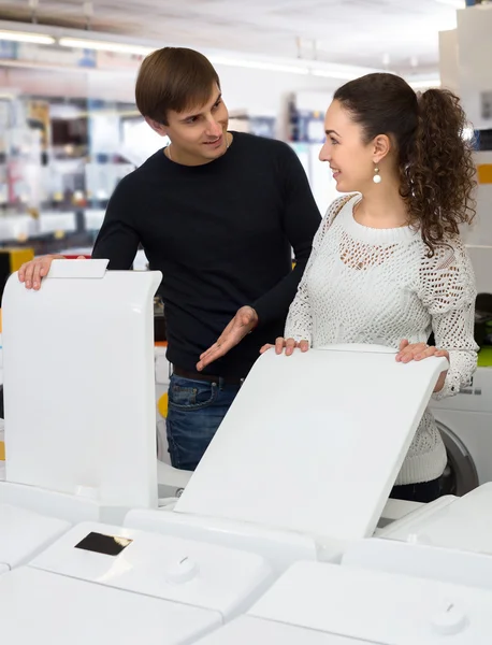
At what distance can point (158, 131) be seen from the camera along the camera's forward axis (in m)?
2.26

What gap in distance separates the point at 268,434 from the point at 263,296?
56cm

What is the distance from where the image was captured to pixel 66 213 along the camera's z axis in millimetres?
11156

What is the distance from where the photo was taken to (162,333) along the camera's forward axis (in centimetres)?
388

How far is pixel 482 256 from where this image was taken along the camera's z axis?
386cm

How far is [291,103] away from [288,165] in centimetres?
1214

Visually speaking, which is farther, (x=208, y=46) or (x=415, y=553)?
(x=208, y=46)

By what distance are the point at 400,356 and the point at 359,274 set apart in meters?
0.28

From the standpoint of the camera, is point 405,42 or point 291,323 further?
point 405,42

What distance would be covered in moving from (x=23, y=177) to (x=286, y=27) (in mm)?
3536

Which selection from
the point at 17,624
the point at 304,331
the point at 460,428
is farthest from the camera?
the point at 460,428

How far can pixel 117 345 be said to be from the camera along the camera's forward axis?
1.68 metres

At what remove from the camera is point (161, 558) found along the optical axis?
1398 millimetres

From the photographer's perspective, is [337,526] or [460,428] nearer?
[337,526]

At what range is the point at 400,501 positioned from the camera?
173 centimetres

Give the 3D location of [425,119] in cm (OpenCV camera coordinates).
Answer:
(37, -42, 191)

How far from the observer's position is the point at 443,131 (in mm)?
1904

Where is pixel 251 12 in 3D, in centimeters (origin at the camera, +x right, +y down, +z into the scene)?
(6, -329, 980)

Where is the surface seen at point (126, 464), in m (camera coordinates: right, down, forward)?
(-0.22, 0.26, 1.69)

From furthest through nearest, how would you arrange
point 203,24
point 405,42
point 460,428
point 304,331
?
point 405,42
point 203,24
point 460,428
point 304,331

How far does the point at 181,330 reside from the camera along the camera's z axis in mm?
2355

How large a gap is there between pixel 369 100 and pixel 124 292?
66cm

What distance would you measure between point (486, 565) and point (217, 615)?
388 mm
